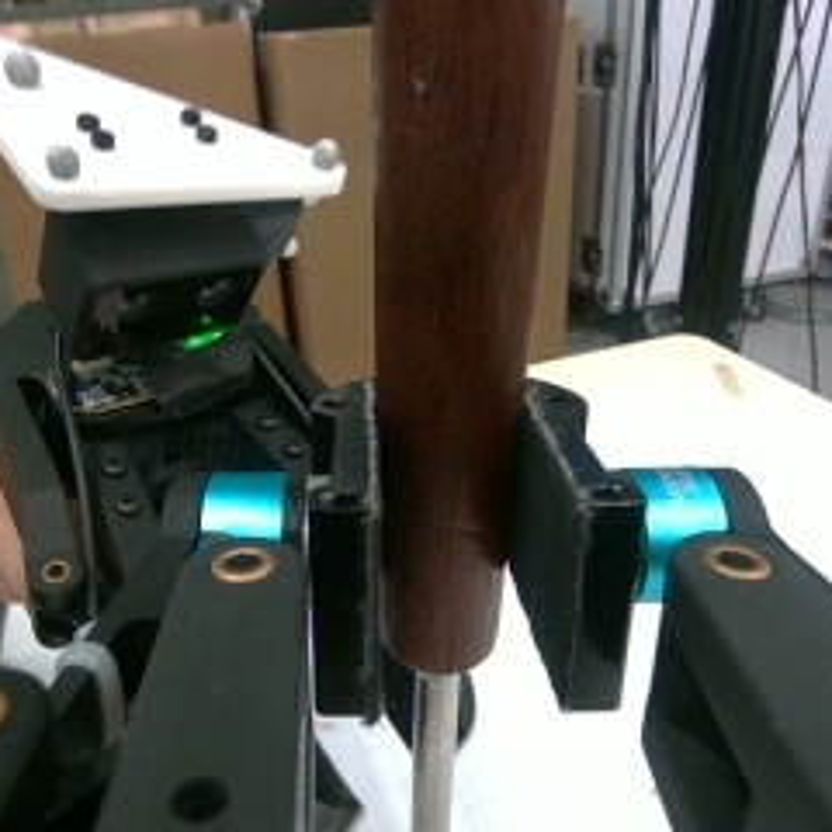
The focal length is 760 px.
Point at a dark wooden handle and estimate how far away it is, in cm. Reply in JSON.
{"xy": [462, 53], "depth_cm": 7.3}
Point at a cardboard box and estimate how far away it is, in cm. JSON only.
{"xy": [317, 60], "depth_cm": 164.3}
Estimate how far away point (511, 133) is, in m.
0.08
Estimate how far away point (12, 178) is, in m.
1.61
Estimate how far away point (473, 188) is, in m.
0.08
